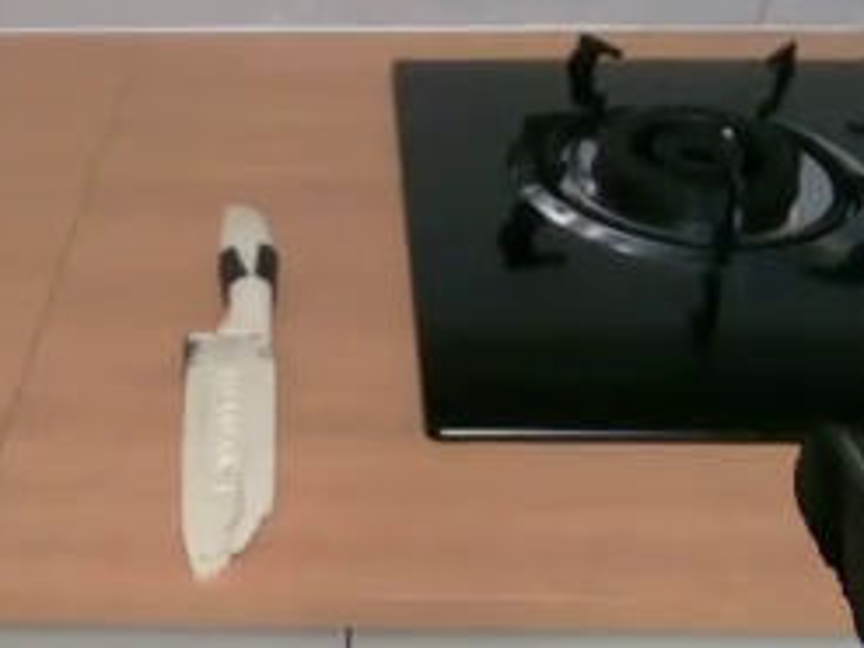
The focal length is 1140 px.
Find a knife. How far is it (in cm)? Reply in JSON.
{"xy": [229, 429], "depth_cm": 50.2}
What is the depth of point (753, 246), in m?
0.623
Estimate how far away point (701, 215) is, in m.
0.639
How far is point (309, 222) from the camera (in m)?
0.650
